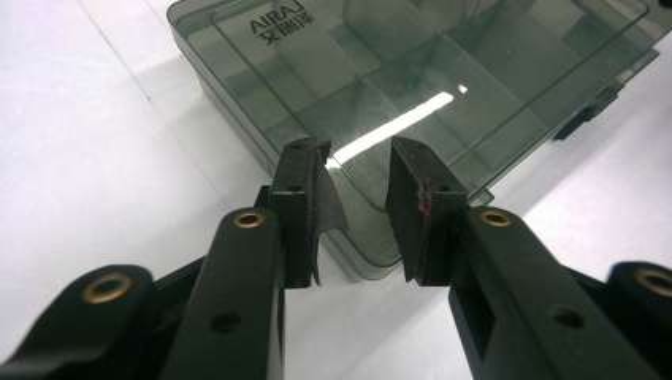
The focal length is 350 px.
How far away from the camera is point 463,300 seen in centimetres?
7.4

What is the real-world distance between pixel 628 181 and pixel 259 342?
0.23 m

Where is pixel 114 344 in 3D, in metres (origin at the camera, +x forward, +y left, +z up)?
(0.047, 0.031, -0.021)

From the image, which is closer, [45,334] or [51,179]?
[45,334]

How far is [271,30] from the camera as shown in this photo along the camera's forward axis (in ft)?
0.46

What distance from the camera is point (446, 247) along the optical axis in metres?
0.08

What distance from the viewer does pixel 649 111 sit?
0.21 m

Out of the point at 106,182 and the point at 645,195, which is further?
the point at 645,195

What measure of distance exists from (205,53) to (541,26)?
160 millimetres

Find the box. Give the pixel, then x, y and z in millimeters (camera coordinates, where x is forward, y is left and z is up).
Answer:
(444, 70), at (151, -47, 53)

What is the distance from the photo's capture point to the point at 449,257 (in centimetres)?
8.2

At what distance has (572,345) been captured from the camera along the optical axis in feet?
0.15

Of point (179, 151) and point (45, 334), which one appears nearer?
point (45, 334)

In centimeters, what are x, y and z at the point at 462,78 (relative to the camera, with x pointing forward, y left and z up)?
(15.0, -5.5, 4.9)

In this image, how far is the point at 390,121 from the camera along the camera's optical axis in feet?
0.44

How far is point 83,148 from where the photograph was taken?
157 millimetres

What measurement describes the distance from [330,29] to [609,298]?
13.6 centimetres

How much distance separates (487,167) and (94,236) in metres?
0.16
